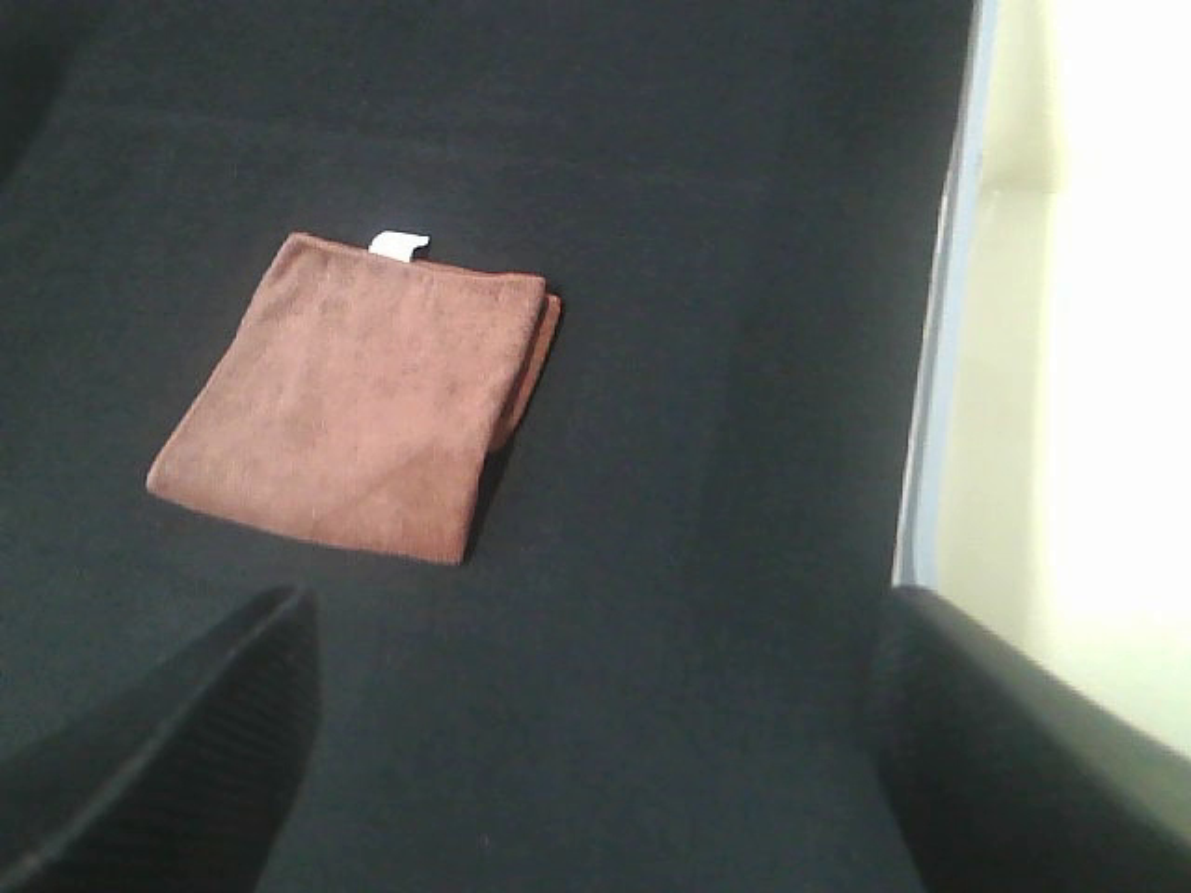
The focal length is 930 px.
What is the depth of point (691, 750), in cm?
40.0
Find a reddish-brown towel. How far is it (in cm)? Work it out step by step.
Position in the image: (374, 373)
Endpoints: (311, 540), (393, 261)
Size in pixels = √((393 - 311)² + (540 - 261)²) = 291 px
Physical size ≈ 16.4 cm
Depth = focal length × physical size / size in pixels = 930 × 16.4 / 291 = 52.4 cm
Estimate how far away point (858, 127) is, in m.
0.531
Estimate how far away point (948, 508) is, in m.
0.433
